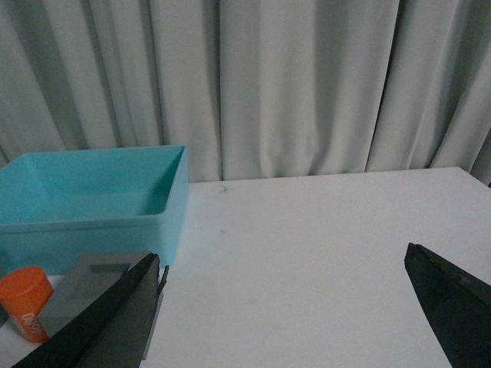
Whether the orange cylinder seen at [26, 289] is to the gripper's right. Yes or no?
No.
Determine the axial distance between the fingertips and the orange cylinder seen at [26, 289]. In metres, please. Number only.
0.151
